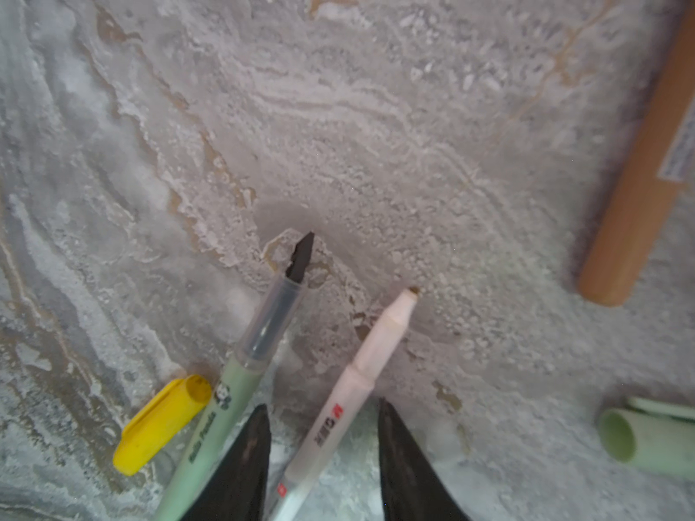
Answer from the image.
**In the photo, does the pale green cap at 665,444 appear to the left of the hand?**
No

